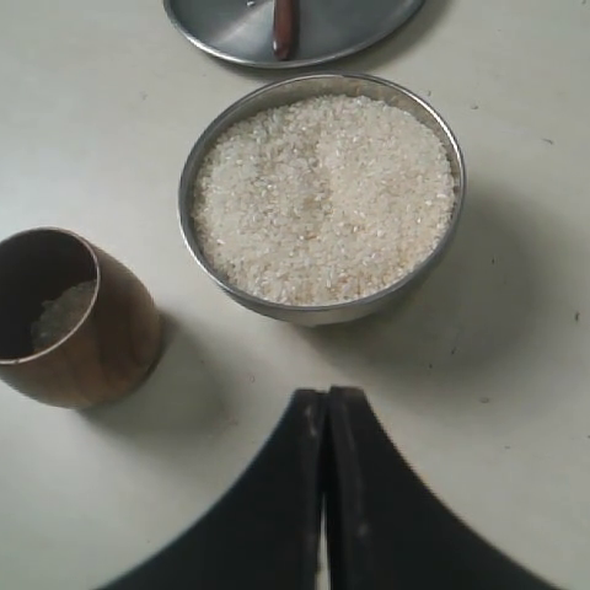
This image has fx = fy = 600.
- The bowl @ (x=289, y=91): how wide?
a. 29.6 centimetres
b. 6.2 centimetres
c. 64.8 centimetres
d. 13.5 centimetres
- d. 13.5 centimetres
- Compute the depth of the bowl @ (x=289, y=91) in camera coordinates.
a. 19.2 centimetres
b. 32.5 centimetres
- b. 32.5 centimetres
